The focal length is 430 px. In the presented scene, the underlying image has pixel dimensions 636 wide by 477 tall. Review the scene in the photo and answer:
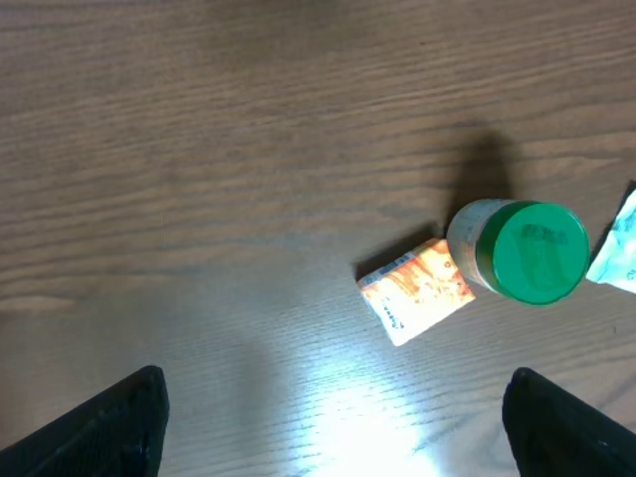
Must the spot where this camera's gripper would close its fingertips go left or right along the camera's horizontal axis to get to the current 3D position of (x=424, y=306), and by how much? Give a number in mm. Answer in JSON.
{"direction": "right", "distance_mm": 77}

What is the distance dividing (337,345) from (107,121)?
0.242 meters

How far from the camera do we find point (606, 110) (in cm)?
34.3

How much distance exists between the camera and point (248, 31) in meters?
0.316

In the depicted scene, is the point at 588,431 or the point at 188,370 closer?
the point at 588,431

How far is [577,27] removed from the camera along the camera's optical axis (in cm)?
33.3

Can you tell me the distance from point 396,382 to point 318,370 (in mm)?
67

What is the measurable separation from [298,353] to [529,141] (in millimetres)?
252

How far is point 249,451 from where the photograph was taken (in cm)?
35.3

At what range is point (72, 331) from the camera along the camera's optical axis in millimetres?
330

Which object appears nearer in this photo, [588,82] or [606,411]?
[588,82]

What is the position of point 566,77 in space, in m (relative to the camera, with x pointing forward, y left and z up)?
(0.337, -0.200, 0.130)

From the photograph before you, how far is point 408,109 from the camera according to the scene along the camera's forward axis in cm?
33.1

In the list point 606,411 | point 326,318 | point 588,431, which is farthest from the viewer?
point 606,411

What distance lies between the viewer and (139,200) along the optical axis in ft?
1.060

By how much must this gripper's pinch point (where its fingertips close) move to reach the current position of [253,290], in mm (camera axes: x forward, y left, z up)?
(242, 52, -7)

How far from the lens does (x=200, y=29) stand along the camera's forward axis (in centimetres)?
31.4

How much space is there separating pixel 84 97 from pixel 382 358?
30.0 cm

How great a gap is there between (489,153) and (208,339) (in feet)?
0.876

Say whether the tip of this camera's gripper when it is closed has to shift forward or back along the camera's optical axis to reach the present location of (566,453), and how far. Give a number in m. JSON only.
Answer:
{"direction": "back", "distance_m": 0.025}

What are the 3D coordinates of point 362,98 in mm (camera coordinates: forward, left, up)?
(327, -34, 107)

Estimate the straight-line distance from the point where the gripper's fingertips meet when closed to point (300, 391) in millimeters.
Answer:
271

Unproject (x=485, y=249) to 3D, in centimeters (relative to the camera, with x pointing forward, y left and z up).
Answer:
(26.9, -10.6, -0.7)

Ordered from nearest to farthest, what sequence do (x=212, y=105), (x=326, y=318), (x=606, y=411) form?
(x=212, y=105) → (x=326, y=318) → (x=606, y=411)

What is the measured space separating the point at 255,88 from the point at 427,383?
0.274m

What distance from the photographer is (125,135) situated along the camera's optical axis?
31.8 cm
